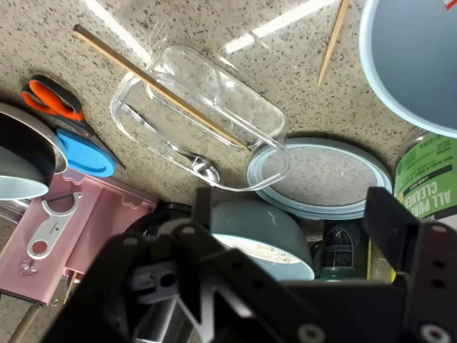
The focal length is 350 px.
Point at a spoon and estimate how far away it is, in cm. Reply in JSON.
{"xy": [203, 166], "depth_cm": 50.8}
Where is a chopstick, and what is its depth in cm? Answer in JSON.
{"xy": [175, 98], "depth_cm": 33.2}
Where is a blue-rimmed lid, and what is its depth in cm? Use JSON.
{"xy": [321, 192], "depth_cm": 51.0}
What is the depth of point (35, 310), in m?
0.59
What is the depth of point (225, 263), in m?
0.10
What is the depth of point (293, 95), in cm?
36.6
